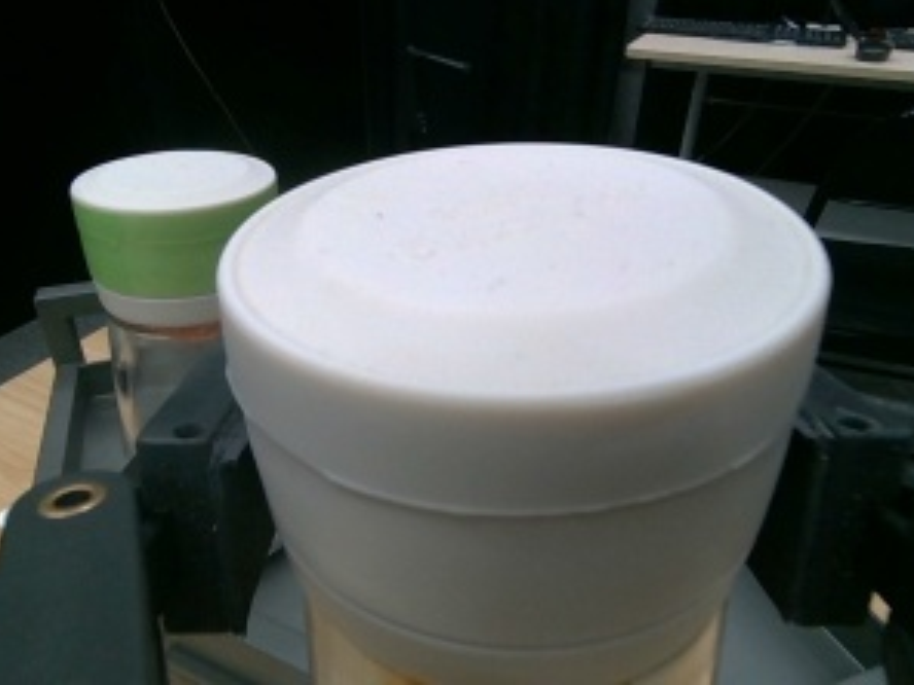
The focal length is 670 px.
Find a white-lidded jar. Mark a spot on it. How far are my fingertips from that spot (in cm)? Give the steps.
Where the fingertips would meet: pixel (481, 353), depth: about 11.2 cm
White-lidded jar: pixel (532, 393), depth: about 5.0 cm
Ahead = object depth - fingertip depth = 5.0 - 11.2 = -6.2 cm
Right of the fingertips: about -0.1 cm
Down from the fingertips: about -0.1 cm
Straight-line distance = sqrt(ahead^2 + right^2 + down^2) = sqrt((-6.2)^2 + (-0.1)^2 + (-0.1)^2) = 6.2 cm
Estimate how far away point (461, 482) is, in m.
0.053
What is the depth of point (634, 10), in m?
2.000
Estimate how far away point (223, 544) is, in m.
0.072
